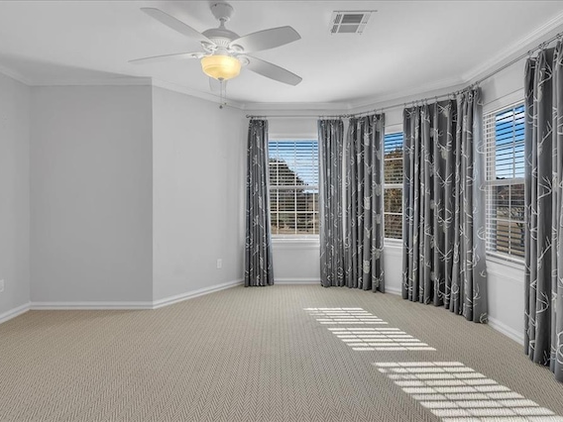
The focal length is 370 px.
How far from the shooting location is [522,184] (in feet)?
10.9

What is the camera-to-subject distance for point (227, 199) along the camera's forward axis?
203 inches

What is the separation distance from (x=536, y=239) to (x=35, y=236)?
191 inches

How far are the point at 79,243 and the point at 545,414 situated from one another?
4.38 metres

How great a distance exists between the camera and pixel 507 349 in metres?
3.09

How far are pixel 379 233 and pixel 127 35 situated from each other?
3.68 m

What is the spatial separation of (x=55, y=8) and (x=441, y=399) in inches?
145

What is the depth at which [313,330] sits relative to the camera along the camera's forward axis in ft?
11.7

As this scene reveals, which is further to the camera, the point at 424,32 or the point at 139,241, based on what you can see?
the point at 139,241

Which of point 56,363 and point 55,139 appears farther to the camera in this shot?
point 55,139

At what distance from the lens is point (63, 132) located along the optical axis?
13.7 feet

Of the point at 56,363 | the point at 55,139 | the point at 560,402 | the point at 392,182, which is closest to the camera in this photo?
the point at 560,402

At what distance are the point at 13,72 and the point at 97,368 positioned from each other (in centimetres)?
316

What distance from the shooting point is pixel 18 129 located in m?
3.98

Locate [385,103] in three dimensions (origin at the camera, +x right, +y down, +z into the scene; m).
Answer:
(1.38, -1.43, 4.98)

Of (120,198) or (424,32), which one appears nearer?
(424,32)

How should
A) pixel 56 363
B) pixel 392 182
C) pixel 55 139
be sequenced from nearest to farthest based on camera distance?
pixel 56 363 → pixel 55 139 → pixel 392 182

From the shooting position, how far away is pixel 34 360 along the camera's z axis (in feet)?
9.41

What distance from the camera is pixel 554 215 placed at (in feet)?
8.70

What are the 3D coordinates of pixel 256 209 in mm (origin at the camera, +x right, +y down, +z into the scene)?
(-356, -21, 5260)

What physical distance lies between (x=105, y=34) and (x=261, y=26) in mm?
1279

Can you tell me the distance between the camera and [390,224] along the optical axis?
512 centimetres

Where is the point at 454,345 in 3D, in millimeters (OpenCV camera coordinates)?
(1466, 1138, 3178)
